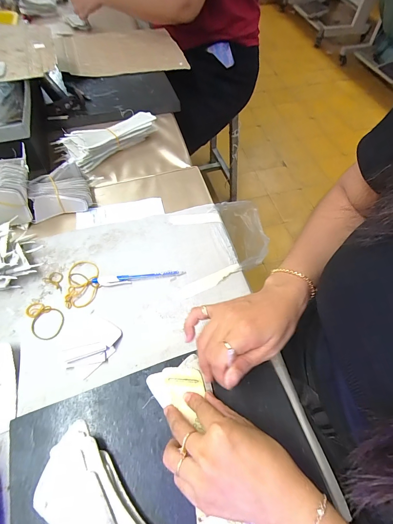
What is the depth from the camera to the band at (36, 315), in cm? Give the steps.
Edges: (26, 315), (64, 315)
Actual span parallel to the image plane ≈ 5.3 cm
Span in the image = 64 − 26 = 38 px
Focal length ≈ 280 px
Depth = focal length × actual span ÷ span in the image = 280 × 5.3 ÷ 38 = 39.1 cm
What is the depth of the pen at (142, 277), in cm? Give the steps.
Edges: (92, 283), (184, 274)
Actual span parallel to the image plane ≈ 14.1 cm
Span in the image = √((184 − 92)² + (283 − 274)²) = 92 px
Depth = focal length × actual span ÷ span in the image = 280 × 14.1 ÷ 92 = 42.9 cm
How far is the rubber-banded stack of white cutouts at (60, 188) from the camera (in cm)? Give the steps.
Edges: (28, 198), (88, 183)
Actual span parallel to the image plane ≈ 10.5 cm
Span in the image = √((88 − 28)² + (198 − 183)²) = 62 px
Depth = focal length × actual span ÷ span in the image = 280 × 10.5 ÷ 62 = 47.4 cm
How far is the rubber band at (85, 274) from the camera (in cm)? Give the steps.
Edges: (67, 274), (99, 274)
Actual span parallel to the image plane ≈ 4.9 cm
Span in the image = 99 − 67 = 32 px
Depth = focal length × actual span ÷ span in the image = 280 × 4.9 ÷ 32 = 42.9 cm
